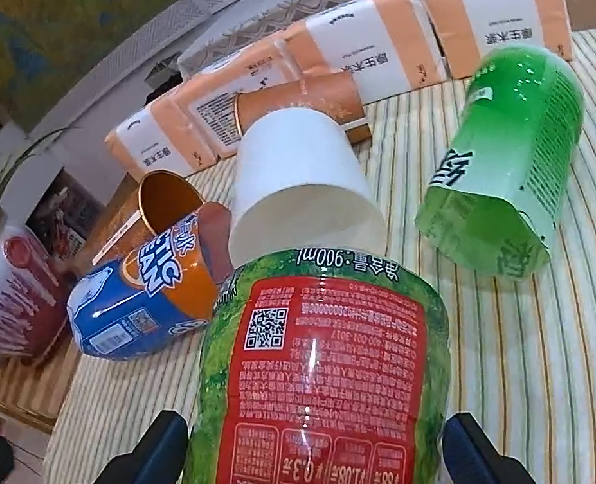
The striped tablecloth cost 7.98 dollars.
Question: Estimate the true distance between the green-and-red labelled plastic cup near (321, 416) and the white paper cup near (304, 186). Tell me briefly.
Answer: About 10 centimetres, straight-line.

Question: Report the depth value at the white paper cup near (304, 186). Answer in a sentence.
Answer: It's 16 centimetres away.

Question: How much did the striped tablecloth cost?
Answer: 7.98 dollars

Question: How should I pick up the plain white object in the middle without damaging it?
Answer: Gently, without squeezing its sides

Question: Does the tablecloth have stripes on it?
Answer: Yes, the tablecloth is striped.

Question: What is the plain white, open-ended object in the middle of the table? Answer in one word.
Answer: Cup

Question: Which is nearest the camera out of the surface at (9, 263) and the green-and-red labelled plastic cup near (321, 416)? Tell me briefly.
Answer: Should be the green-and-red labelled plastic cup near (321, 416).

